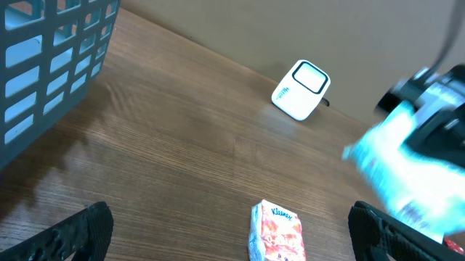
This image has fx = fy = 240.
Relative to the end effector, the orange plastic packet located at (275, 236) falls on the right.
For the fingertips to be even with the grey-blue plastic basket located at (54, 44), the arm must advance 101 mm.
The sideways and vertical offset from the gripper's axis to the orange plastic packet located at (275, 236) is 43 mm right and 129 mm down.
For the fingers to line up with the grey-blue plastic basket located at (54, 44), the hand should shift 123 mm left.
